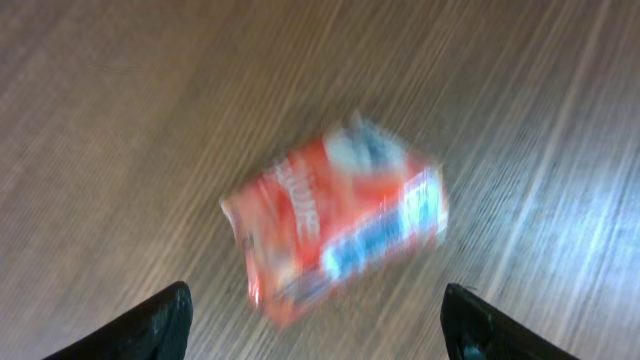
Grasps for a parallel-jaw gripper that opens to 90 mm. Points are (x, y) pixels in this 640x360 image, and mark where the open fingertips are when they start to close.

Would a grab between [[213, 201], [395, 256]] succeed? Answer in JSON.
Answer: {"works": false, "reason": "slips"}

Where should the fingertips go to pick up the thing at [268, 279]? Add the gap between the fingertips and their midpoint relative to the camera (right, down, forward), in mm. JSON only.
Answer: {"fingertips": [[292, 140], [368, 291]], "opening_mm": 78, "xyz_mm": [6, 16, 151]}

